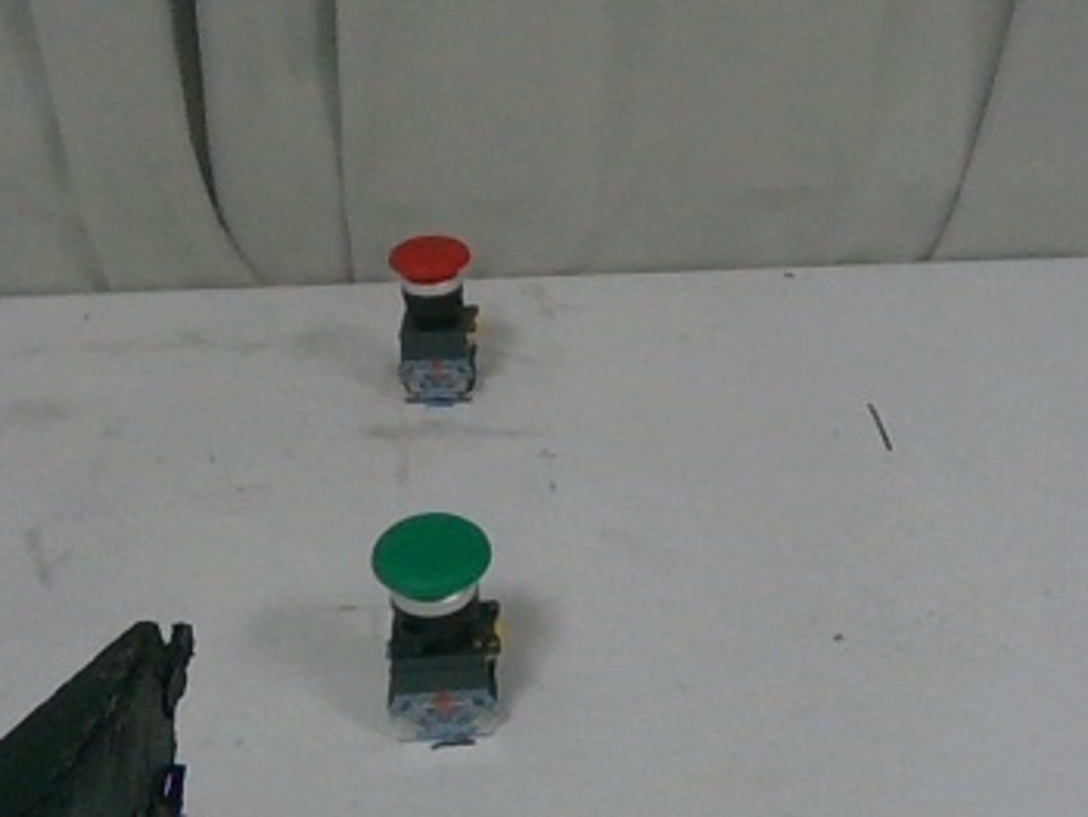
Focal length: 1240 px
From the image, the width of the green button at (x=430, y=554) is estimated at 1.5 in.
